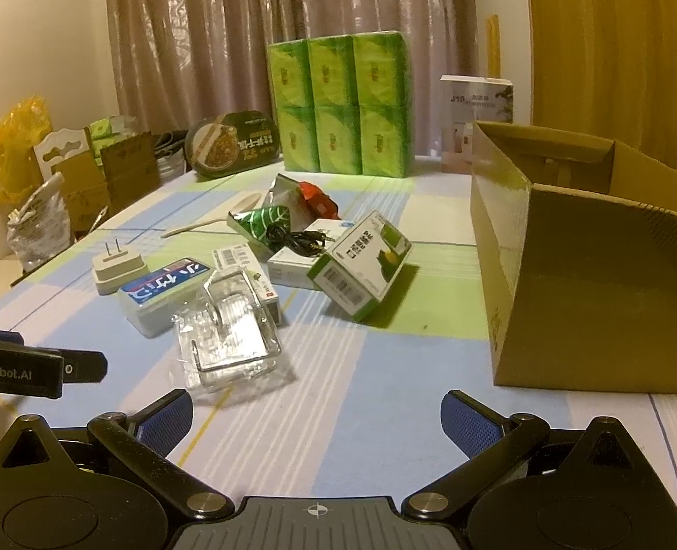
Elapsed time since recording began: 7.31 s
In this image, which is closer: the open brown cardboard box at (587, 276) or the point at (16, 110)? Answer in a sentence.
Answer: The open brown cardboard box at (587, 276) is nearer the lens.
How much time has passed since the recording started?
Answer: 7.31 seconds
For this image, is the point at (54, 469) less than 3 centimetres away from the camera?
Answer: No.
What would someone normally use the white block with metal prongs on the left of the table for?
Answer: It is a plug adapter, normally used to draw power from a wall socket.
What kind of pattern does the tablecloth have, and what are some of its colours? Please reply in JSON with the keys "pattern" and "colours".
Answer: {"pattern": "checked with stripes", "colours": ["blue", "white", "green"]}
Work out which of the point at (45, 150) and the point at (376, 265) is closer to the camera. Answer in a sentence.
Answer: The point at (376, 265) is the nearer one.
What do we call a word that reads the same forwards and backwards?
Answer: A word that reads the same in both directions is called a palindrome.
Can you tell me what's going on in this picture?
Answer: A black two-fingered gripper faces a table covered with a checked cloth, where small packages, a plug, green plastic-wrapped packs and a cardboard box are set out.
